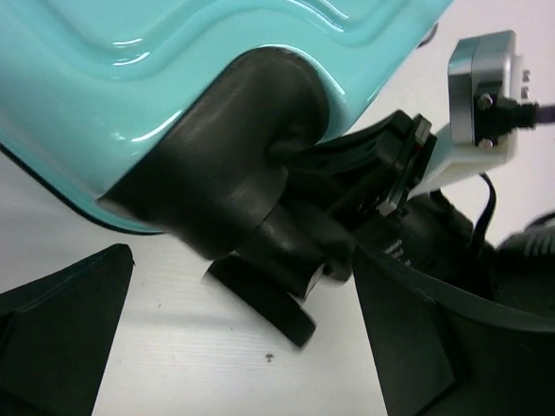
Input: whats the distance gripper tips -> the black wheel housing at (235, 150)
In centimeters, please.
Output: 5.6 cm in a straight line.
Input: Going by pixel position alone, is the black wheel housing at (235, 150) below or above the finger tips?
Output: In the picture, the black wheel housing at (235, 150) is above the finger tips.
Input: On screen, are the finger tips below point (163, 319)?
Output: No.
